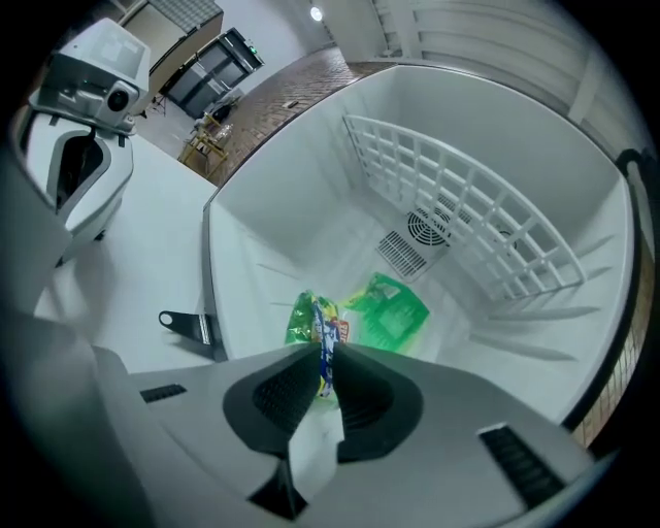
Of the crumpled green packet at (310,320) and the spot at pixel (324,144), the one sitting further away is the spot at pixel (324,144).
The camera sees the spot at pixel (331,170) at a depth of 26.3 centimeters.
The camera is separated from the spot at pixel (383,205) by 29.5 centimeters.
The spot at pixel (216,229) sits 17.2 centimeters from the camera.
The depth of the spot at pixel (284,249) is 32.7 centimeters.
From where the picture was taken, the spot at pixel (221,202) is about 20.9 centimeters away.
